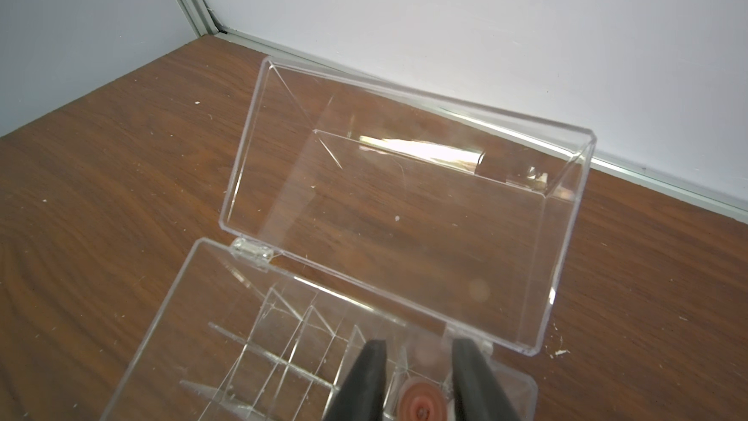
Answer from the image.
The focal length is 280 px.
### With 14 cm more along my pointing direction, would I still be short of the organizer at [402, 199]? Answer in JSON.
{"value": true}

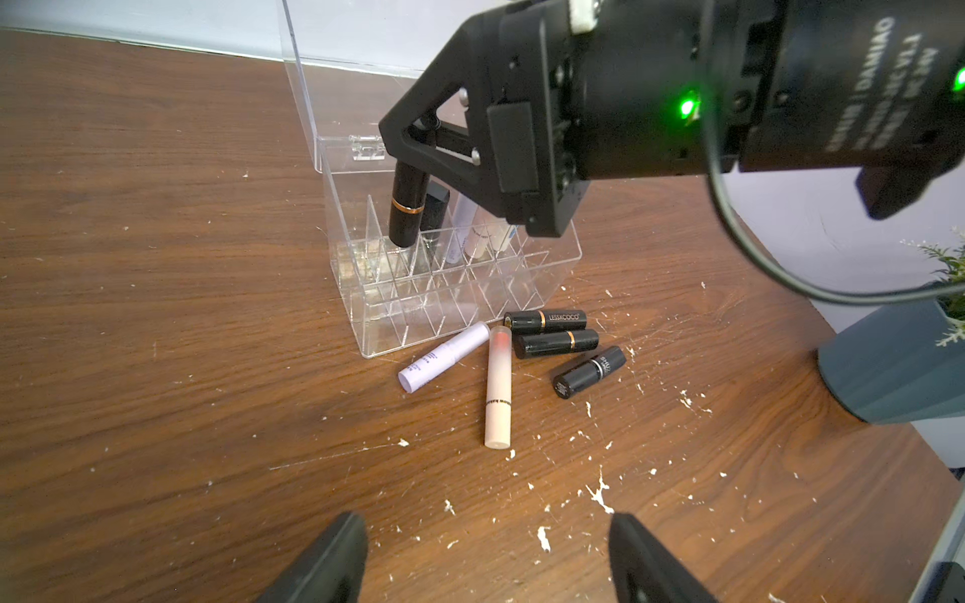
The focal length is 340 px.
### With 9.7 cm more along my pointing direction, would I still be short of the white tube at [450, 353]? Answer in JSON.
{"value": true}

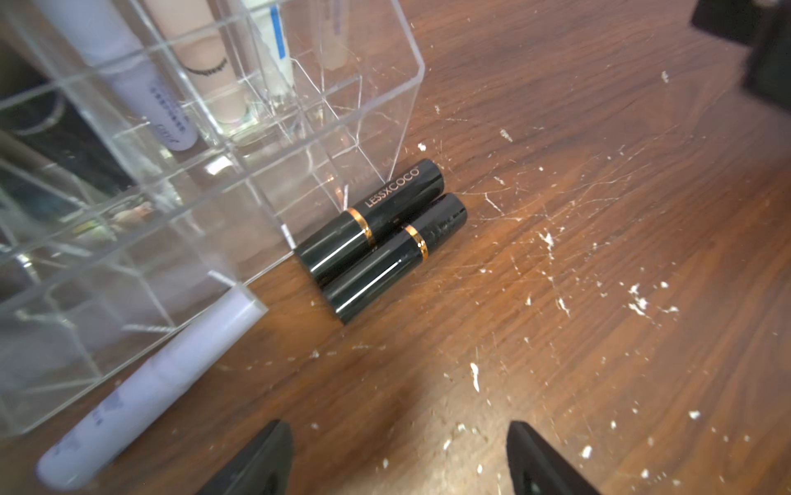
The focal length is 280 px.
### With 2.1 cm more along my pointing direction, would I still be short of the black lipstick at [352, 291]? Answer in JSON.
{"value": true}

